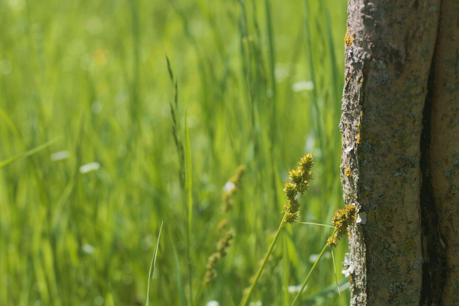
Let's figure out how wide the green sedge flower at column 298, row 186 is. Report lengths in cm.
1.0cm
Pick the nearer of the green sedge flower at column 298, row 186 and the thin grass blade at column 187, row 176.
The green sedge flower is the nearer one.
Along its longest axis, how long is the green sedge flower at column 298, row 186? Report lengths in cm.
I'd guess 3.2cm.
